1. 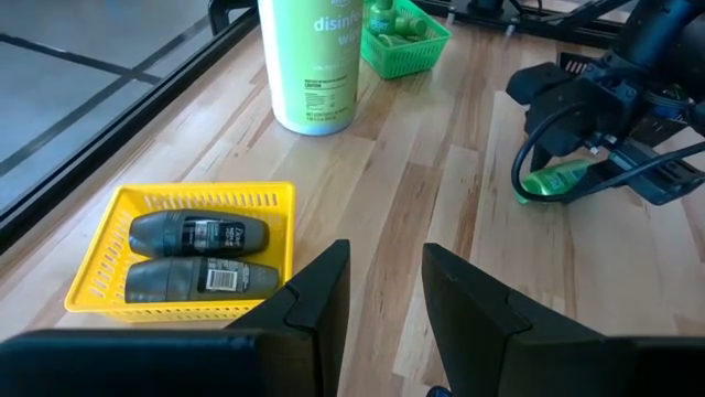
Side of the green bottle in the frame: right.
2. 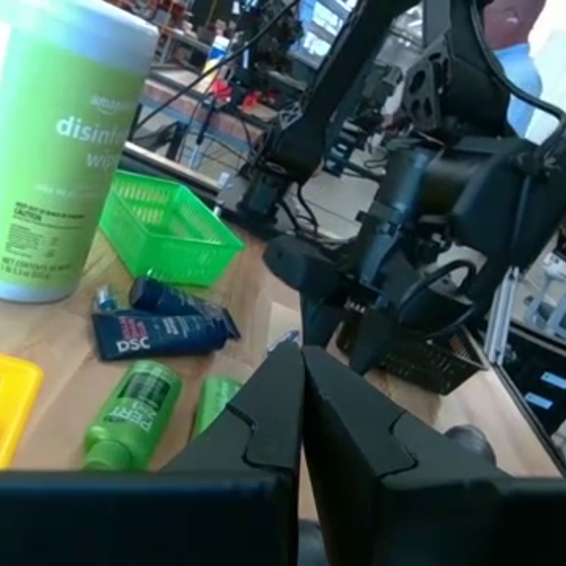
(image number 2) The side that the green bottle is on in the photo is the left.
